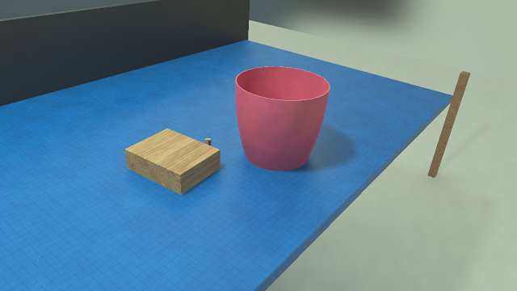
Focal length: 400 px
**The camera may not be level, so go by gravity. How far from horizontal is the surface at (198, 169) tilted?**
89°

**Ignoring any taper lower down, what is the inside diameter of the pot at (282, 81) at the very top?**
215 millimeters

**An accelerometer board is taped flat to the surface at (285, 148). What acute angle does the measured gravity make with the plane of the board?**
11°

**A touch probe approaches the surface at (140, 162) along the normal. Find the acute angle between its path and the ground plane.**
0°

